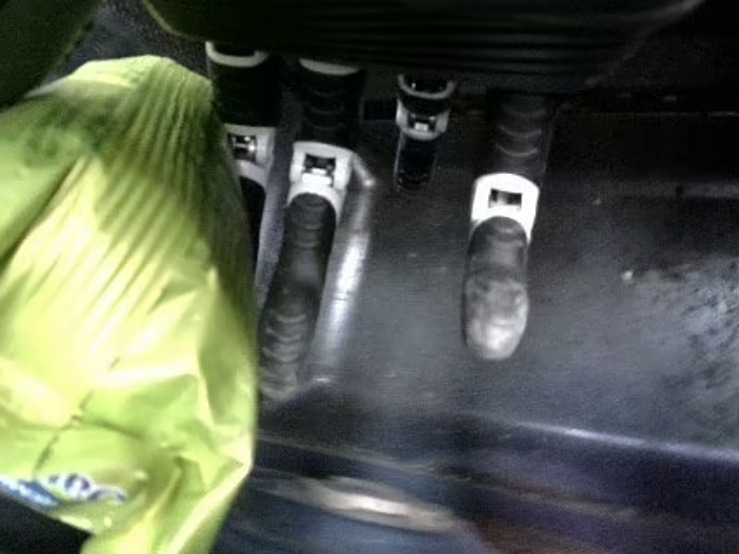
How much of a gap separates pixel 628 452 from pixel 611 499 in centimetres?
2.7

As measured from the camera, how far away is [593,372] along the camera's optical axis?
0.292 meters

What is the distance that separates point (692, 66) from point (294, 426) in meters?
0.281

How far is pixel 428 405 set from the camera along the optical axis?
0.328 metres

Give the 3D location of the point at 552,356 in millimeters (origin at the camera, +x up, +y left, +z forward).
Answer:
(-40, -89, 304)

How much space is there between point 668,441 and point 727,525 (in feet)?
0.169

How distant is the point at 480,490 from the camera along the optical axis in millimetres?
271

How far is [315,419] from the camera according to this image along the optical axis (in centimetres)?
35.3

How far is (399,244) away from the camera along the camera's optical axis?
0.366 m

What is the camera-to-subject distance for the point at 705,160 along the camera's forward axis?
28.5 cm

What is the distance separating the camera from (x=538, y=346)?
309mm

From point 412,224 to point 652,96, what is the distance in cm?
15.1

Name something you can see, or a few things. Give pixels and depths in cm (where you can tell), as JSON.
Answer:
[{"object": "packet", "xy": [72, 323]}, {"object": "dark oven floor", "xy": [661, 323], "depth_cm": 28.1}]

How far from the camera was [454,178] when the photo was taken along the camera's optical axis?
0.358m

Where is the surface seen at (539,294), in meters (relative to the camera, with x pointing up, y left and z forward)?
(-0.010, -0.086, 0.316)
